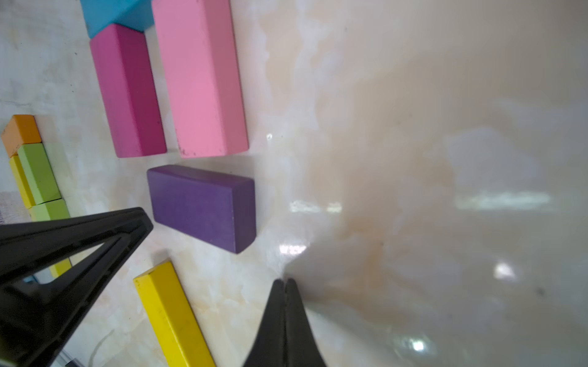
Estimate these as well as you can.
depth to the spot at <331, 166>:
76 mm
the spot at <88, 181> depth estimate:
182 mm
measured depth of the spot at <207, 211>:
88 mm
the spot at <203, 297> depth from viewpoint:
134 mm
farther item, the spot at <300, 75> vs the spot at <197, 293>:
the spot at <197, 293>
